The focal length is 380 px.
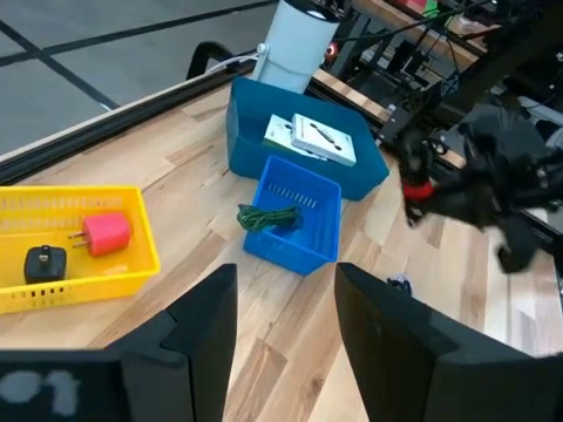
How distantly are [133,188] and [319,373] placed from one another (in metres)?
0.278

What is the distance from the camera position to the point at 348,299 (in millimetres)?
94

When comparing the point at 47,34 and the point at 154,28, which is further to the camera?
the point at 154,28

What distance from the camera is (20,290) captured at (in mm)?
285

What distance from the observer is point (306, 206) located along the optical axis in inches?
22.83

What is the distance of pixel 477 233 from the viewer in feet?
2.427

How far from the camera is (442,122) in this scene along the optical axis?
2.406 feet

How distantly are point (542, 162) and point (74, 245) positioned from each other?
1.552 feet

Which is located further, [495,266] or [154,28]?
[154,28]

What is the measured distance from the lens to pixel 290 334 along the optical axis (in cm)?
42.1

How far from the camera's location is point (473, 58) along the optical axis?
1.838m

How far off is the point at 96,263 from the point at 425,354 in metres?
0.388

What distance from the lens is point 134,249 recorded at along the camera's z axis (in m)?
0.391

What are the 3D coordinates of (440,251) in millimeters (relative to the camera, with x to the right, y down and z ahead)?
(263, 68, 649)

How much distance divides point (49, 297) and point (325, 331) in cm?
29.1

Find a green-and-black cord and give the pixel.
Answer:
(271, 217)

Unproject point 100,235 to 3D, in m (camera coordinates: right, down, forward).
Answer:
(-0.182, 0.024, 0.368)

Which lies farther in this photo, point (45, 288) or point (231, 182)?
point (231, 182)
